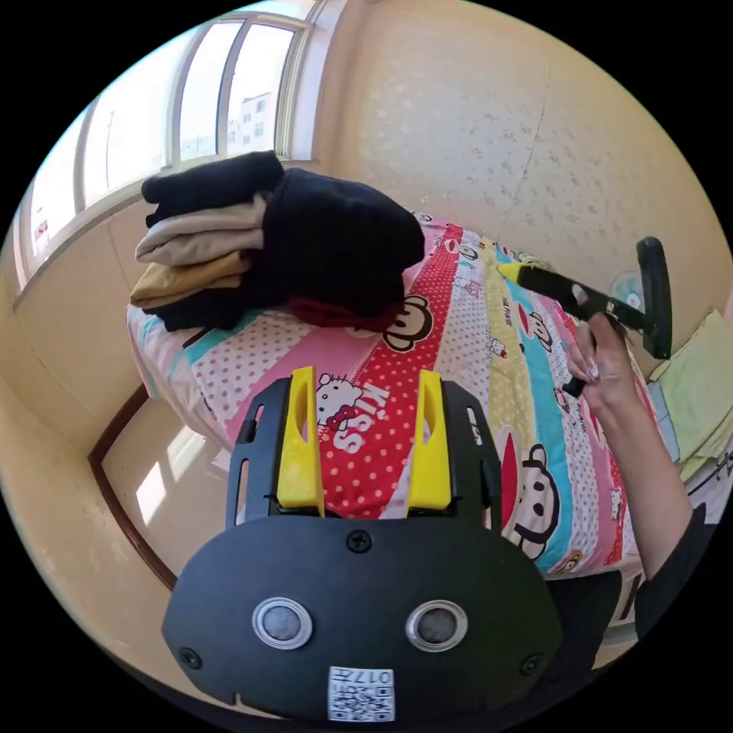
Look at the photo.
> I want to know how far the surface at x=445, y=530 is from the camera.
48 millimeters
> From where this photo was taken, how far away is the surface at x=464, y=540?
45 millimeters
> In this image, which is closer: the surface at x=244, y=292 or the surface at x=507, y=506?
The surface at x=507, y=506
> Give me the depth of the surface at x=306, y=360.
309 millimeters
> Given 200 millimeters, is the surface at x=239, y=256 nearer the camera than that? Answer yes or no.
No
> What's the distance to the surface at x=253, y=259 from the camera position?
291 millimeters
